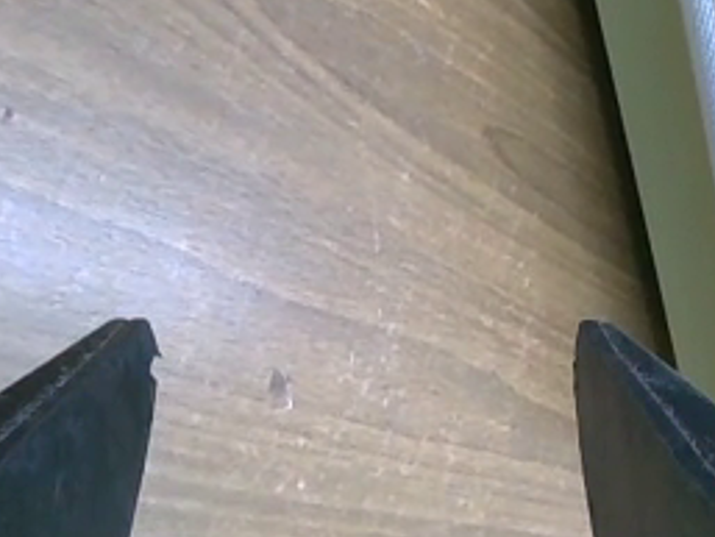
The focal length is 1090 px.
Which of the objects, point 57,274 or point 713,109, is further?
point 713,109

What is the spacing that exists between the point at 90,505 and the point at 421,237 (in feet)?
0.65

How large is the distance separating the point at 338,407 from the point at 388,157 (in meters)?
0.07

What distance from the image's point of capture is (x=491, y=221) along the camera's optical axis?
1.093 feet

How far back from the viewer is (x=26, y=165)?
22.6 centimetres

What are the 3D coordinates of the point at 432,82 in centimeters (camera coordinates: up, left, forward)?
(5.3, -2.1, 30.7)

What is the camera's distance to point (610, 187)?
0.38 metres

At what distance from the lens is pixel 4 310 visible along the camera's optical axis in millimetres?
226

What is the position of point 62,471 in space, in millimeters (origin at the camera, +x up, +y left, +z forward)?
(-21, 30, 114)

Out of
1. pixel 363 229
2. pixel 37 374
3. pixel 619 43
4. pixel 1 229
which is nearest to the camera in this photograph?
pixel 37 374

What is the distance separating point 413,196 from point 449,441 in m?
0.08

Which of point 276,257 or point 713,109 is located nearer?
point 276,257

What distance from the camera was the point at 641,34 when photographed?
1.056ft

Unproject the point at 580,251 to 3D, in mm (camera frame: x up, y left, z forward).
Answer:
(6, -76, 369)

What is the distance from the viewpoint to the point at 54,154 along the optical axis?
22.9cm

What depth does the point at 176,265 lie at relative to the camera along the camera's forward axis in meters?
0.25

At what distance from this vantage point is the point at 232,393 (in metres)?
0.27

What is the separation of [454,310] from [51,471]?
0.22 m

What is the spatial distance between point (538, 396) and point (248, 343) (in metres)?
0.13

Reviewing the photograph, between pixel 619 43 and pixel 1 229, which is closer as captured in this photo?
pixel 1 229

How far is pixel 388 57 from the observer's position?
0.963 ft

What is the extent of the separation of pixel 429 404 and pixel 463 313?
0.096ft

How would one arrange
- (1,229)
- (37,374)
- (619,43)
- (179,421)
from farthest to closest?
(619,43) → (179,421) → (1,229) → (37,374)
